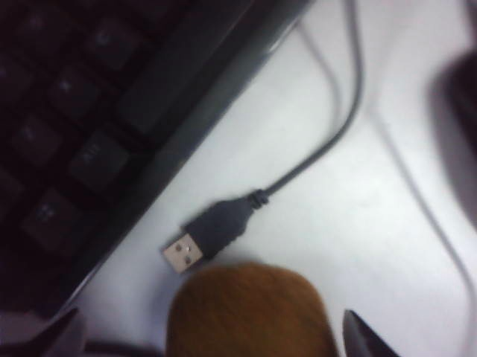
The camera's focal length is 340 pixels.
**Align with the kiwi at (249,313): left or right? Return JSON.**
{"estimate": "right"}

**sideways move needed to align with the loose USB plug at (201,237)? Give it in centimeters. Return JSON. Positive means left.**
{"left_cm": 0.8}

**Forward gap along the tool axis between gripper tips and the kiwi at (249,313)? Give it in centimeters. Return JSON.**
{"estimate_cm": 0.6}

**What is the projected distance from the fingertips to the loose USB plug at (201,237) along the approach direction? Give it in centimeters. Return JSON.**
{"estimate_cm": 4.0}

